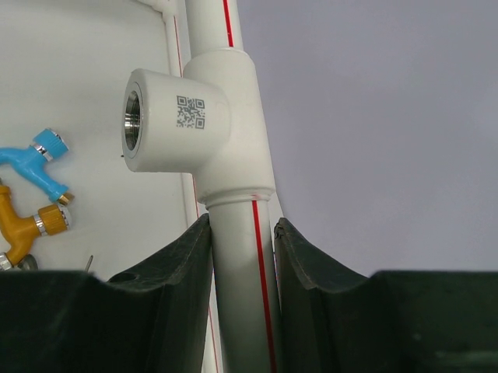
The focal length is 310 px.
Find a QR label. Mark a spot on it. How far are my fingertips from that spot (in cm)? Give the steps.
Where the fingertips would meet: pixel (244, 223), depth ≈ 14.9 cm
QR label: pixel (191, 108), depth ≈ 10.7 cm
Ahead = object depth - fingertip depth = 10.7 - 14.9 = -4.2 cm
Right of the fingertips ≈ -1.8 cm
Down from the fingertips ≈ -4.5 cm
Total distance = √(ahead² + right² + down²) = √((-4.2)² + (-1.8)² + (-4.5)²) = 6.4 cm
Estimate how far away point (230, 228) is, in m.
0.120
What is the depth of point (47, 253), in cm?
39.6
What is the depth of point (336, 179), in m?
0.583
